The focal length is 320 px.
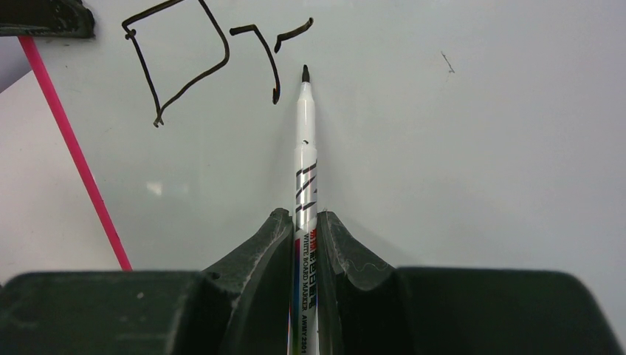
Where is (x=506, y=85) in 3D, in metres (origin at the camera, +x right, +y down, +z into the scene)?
(0.090, -0.042, 0.146)

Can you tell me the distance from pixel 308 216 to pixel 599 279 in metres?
0.19

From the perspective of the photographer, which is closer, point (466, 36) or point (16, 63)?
point (466, 36)

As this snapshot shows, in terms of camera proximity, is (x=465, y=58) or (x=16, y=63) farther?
(x=16, y=63)

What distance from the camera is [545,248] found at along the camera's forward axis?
0.18m

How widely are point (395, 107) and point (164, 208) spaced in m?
0.13

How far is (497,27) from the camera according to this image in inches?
5.35

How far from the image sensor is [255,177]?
15.9 centimetres

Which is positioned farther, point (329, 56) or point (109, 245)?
point (109, 245)

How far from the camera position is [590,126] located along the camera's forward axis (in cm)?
15.7

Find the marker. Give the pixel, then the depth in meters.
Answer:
[305, 148], 0.137 meters

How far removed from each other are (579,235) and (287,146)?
0.17m

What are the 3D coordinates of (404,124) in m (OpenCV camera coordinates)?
(0.044, -0.025, 0.150)

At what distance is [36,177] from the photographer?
0.37 metres

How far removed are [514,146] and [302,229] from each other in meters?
0.11

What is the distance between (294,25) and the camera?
134mm

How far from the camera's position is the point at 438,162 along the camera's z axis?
15.9 cm

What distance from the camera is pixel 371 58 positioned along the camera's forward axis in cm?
13.9
